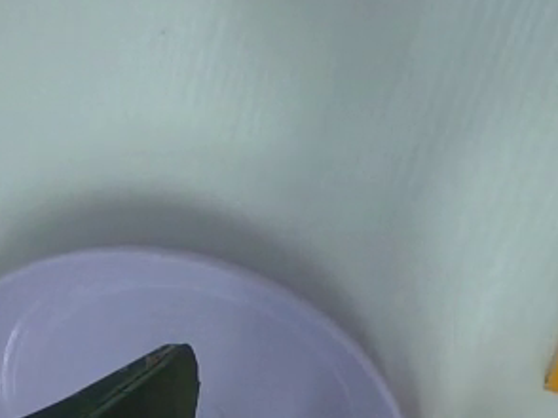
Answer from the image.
10 cm: is pixel <226, 139> farther than that from the camera? (Y/N)
Y.
At what distance from the camera does pixel <131, 175> appear (cm)? Tell me briefly.
28.5 cm from the camera.
camera to pixel <114, 99> distance pls
Answer in cm. Tell me briefly.
27.4 cm, roughly.
What distance separates pixel <386, 71> from the camera (cm)? Answer in a sentence.
I'd say 24.5 cm.
